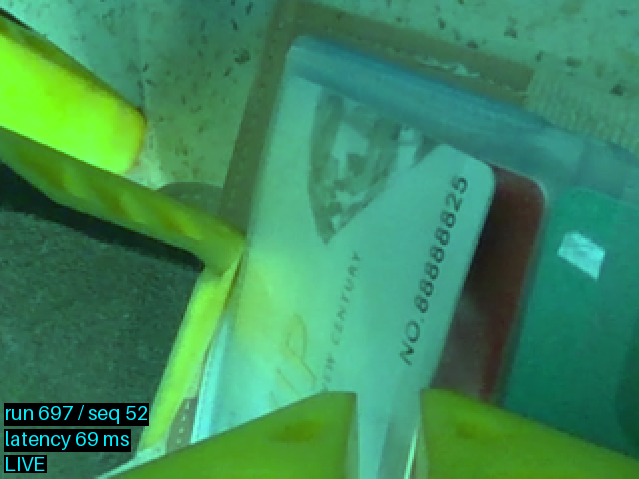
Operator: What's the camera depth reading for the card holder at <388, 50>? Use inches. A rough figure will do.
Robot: approx. 5 inches
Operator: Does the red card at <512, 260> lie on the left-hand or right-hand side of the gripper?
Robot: right
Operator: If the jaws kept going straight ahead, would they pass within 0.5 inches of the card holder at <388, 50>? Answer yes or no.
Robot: no
